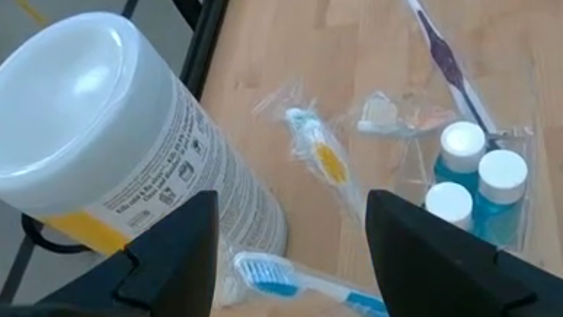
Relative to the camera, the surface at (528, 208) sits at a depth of 32.8cm.
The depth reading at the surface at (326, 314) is 33.8cm.
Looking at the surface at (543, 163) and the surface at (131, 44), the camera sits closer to the surface at (131, 44).
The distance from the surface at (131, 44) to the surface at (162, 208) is 8.3cm.
